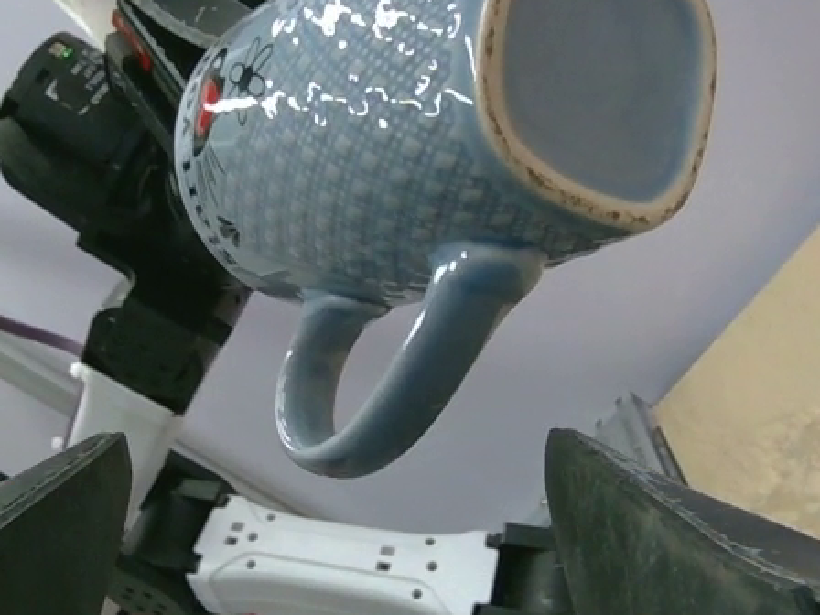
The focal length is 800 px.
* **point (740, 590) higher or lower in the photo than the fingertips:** lower
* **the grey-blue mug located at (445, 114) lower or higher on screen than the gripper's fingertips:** higher
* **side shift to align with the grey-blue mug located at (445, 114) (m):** 0.015 to the right
